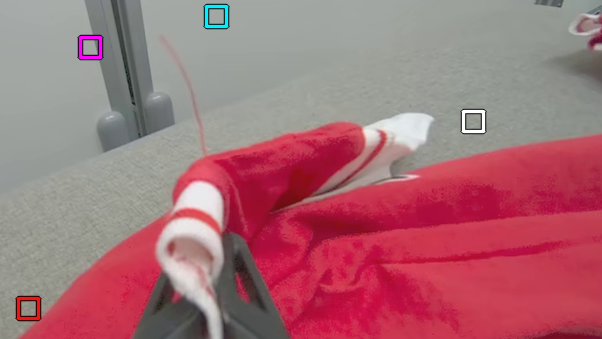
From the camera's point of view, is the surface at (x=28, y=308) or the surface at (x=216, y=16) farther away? The surface at (x=216, y=16).
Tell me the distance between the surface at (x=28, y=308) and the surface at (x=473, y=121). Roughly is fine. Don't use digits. Two hundred seventy-five millimetres.
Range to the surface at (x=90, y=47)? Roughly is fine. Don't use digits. Four hundred eighty-four millimetres.
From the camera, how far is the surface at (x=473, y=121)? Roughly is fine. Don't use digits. Three hundred millimetres.
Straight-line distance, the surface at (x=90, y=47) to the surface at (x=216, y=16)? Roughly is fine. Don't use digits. One hundred seventy-seven millimetres.
